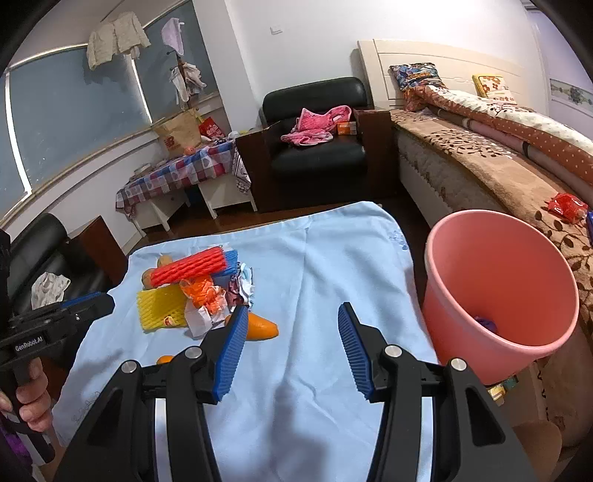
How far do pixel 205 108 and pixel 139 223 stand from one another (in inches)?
48.69

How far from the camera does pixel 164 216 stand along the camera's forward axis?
1750mm

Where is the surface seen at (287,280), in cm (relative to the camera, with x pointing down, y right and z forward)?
(3.6, -1.0, 29.0)

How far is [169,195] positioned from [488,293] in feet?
7.144

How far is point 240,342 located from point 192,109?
2.107 meters

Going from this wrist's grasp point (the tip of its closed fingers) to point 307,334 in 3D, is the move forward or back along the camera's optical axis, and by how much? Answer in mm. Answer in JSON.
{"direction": "forward", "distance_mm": 91}

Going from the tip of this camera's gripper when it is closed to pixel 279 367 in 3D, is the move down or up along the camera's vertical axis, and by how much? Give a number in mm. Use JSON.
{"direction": "down", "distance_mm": 74}

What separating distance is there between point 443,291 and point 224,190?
5.094ft

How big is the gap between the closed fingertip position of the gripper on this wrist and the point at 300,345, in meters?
0.100

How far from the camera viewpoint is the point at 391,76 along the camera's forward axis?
122.9cm

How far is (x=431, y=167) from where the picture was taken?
2.381 ft

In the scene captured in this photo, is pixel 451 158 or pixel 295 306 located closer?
pixel 295 306

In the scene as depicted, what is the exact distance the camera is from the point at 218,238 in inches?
15.51

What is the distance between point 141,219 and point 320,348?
215.5cm

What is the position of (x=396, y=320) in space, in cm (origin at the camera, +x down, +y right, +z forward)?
(6.6, 9.7, 19.9)

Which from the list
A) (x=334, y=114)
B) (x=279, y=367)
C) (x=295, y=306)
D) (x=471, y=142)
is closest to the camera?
(x=279, y=367)

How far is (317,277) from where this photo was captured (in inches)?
11.00

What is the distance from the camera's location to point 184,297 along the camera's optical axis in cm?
26.8

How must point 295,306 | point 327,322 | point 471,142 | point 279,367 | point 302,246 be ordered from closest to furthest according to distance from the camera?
point 279,367, point 327,322, point 295,306, point 302,246, point 471,142

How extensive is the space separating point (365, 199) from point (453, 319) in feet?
4.147

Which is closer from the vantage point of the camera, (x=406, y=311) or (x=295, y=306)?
(x=406, y=311)

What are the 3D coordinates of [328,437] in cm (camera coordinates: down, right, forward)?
(14.5, 2.6, 13.3)

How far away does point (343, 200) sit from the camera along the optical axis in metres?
1.352

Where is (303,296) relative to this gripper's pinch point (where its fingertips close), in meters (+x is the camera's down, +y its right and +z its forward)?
(0.016, 0.009, 0.134)

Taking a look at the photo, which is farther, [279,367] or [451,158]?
[451,158]

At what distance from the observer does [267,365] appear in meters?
0.203

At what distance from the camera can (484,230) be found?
0.801 ft
